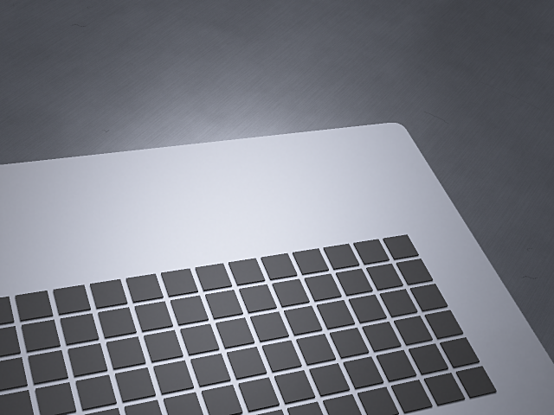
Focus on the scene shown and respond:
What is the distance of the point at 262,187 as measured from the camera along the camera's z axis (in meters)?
0.576

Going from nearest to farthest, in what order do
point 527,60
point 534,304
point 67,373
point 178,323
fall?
1. point 67,373
2. point 178,323
3. point 534,304
4. point 527,60

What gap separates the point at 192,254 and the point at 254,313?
1.98 inches

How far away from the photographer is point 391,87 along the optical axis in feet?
2.255

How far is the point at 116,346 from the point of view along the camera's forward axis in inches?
18.82

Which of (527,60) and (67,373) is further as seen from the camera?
(527,60)

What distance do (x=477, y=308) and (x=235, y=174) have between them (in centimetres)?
16.2

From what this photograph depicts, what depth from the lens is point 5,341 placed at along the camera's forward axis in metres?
0.469

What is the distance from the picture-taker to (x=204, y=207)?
556 mm

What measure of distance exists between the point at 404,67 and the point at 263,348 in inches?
11.60

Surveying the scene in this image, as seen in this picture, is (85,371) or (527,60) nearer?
(85,371)

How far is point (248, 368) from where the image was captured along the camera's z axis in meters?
0.482

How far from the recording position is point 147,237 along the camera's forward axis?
533 mm

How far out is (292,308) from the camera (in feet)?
1.691

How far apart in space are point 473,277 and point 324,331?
102mm

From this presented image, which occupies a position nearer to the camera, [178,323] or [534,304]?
[178,323]

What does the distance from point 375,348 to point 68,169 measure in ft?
0.668

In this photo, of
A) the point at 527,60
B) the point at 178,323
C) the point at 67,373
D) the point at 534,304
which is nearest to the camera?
the point at 67,373

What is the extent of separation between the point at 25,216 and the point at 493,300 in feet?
0.866

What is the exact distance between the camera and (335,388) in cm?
48.3

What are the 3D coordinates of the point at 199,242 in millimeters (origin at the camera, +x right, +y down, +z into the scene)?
(-43, 19, 537)

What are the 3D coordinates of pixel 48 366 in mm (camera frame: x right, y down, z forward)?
(-109, 76, 463)

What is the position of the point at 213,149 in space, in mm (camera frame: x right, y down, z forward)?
(-39, -36, 592)
